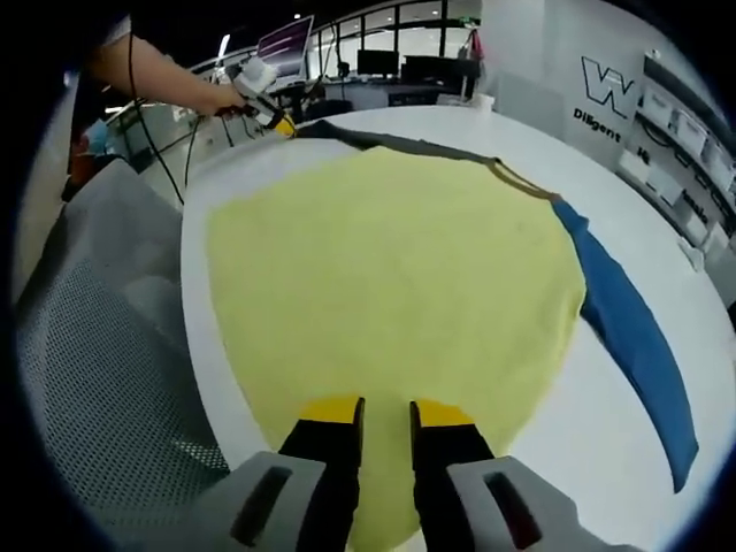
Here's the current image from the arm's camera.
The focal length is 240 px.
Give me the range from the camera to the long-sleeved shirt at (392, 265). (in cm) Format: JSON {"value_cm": 19.1}
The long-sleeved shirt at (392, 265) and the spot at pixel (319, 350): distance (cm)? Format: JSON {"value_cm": 8.7}
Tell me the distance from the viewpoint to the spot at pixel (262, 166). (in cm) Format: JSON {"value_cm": 33.9}
